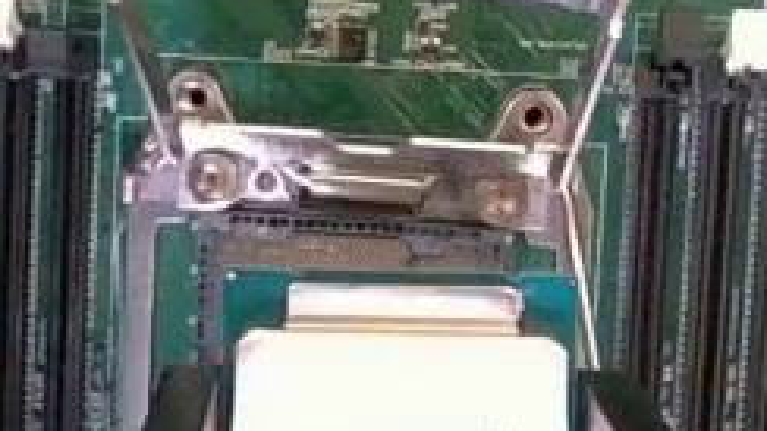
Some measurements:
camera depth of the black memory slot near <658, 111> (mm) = 198
